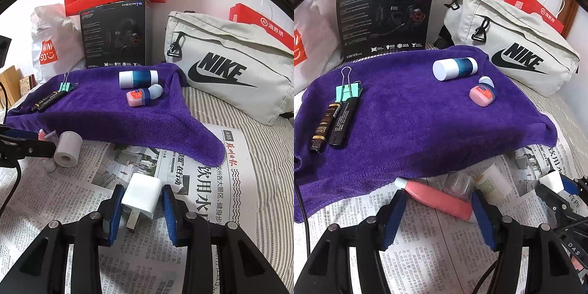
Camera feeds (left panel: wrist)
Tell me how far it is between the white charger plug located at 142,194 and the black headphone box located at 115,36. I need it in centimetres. 42.6 centimetres
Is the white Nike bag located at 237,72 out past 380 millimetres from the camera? nope
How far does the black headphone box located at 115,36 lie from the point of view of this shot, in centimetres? 30.6 centimetres
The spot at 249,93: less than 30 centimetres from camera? yep
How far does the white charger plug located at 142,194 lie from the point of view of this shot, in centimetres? 9.9 centimetres
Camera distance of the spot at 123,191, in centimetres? 10.5 centimetres
